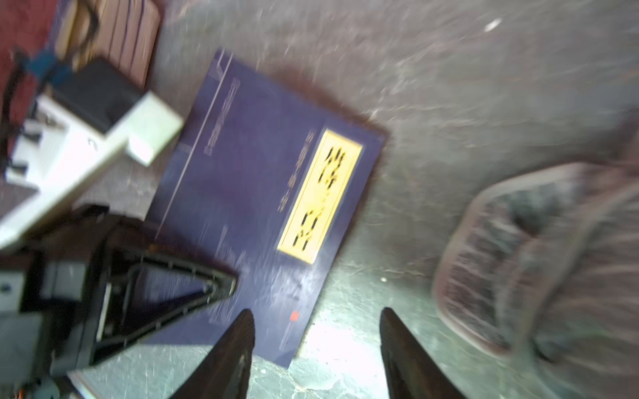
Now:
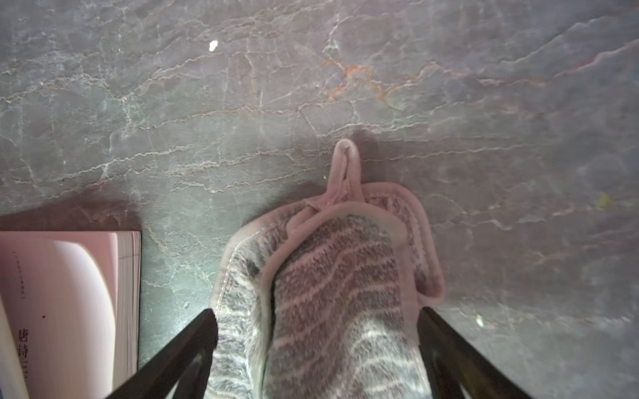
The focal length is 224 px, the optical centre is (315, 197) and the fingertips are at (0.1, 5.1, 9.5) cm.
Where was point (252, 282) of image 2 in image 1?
[517, 227]
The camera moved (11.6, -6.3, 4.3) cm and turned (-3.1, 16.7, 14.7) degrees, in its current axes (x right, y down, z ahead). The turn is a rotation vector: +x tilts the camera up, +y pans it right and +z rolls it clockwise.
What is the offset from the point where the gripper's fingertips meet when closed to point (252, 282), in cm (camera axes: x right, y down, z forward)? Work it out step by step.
Match in image 1: (517, 227)
Lens distortion: small
With the camera's turn undone = (517, 227) rotated by (3.1, -16.7, -14.7) degrees = (421, 175)
Parallax in x = 421 - 252 = 169 px
Pixels from centre = 421 - 315 = 106 px
Depth = (focal length · move right - pixels from centre · move ahead) / parallax = (224 · 11.6 - 106 · 4.3) / 169 = (2598.4 - 455.8) / 169 = 2142.6 / 169 = 12.7 cm
Right of the camera ≈ -3.6 cm
Down from the camera ≈ 4.5 cm
From the fingertips = (right, down, depth) - fingertips = (-3.6, 4.5, 12.7) - (0.1, 5.1, 9.5) = (-3.7, -0.6, 3.2) cm
Is that point where the fingertips would close? no
